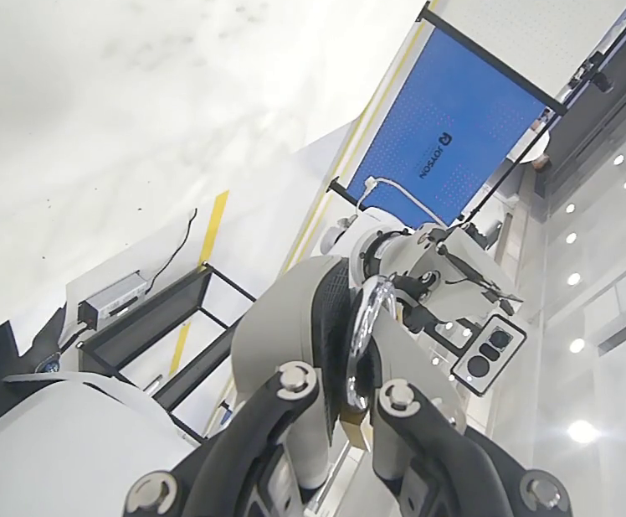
| camera-to-pixel (x=328, y=38) distance | 0.4 meters. |
| farther from viewpoint pixel (x=582, y=338) vs pixel (x=12, y=211) | Pixel (x=582, y=338). |
| pixel (x=505, y=8) camera range | 2.8 meters. |
| depth at pixel (x=503, y=69) | 2.8 meters. |
| Euclidean distance pixel (x=328, y=38) to pixel (x=503, y=69) | 3.0 meters. |
| pixel (x=518, y=50) to pixel (x=505, y=8) straight line | 0.3 meters. |
